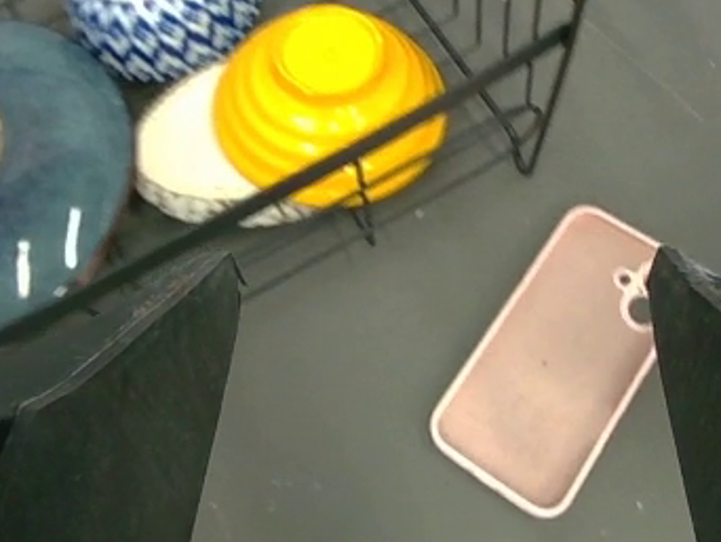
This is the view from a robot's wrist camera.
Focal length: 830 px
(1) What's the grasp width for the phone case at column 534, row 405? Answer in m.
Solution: 0.078m
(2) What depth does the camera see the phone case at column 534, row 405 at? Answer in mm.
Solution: 408mm
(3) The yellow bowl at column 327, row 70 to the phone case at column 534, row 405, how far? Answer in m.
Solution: 0.195m
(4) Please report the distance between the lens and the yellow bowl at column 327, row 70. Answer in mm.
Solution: 408mm
